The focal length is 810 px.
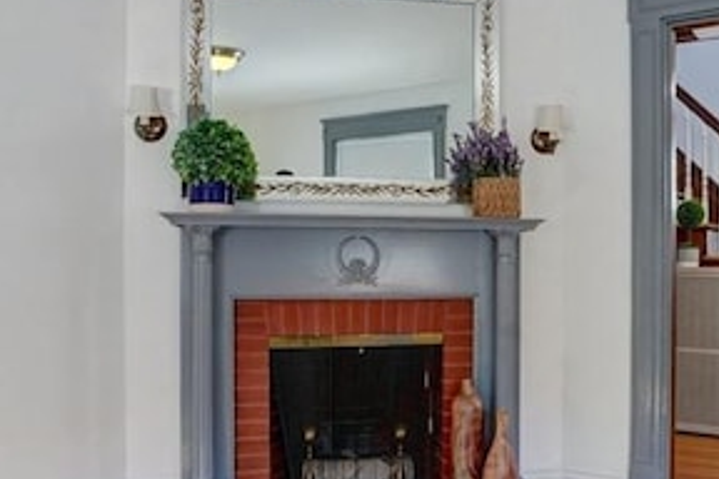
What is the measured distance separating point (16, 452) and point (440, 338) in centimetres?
155

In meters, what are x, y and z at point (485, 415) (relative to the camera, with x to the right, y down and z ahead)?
(0.50, 0.70, 3.15)

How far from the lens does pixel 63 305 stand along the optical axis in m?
3.03

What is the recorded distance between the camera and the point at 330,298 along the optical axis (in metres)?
3.16

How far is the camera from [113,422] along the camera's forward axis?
10.4ft

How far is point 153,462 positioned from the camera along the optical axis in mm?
3226

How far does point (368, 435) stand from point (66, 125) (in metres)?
1.63

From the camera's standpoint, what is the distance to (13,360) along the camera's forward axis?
2.88 metres

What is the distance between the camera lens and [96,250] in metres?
3.14

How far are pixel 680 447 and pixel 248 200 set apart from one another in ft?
9.54

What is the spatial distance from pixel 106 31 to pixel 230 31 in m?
0.45

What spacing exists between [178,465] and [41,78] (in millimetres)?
1501

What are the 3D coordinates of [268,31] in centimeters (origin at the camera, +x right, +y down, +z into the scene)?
(-34, -81, 324)

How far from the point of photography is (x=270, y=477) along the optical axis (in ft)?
10.5

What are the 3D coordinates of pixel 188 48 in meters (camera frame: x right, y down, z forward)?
(-0.64, -0.73, 3.23)

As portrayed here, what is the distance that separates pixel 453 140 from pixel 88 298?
59.0 inches

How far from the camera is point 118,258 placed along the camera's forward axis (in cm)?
321

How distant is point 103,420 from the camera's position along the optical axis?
3.15m
